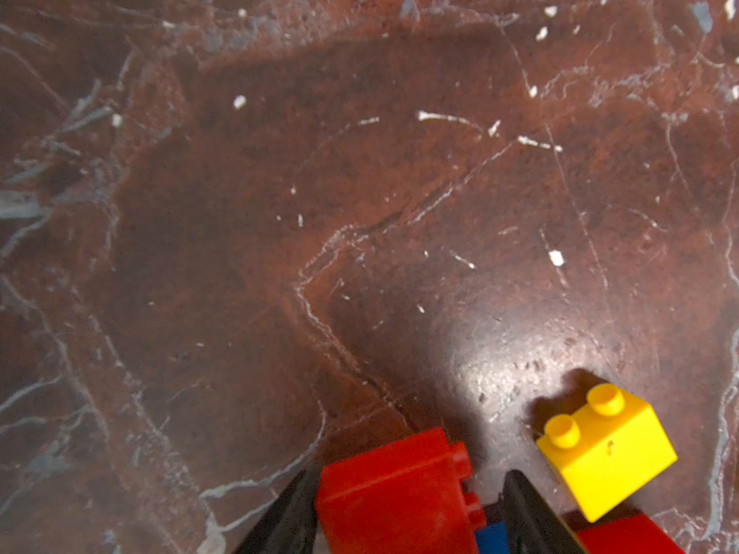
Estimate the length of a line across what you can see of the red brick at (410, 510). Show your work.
True size ≈ 3.9 cm
Edges: (326, 540), (467, 491)
Apparent size = √((467 - 326)² + (540 - 491)²) = 149 px
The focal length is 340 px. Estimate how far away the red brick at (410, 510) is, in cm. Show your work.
Distance from the camera = focal length × true size / apparent size = 340 × 3.9 / 149 = 8.9 cm
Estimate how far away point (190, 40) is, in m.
0.086
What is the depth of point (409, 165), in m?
0.096
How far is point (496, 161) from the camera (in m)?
0.098
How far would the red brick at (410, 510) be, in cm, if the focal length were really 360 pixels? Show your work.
Distance from the camera = focal length × true size / apparent size = 360 × 3.9 / 149 = 9.4 cm
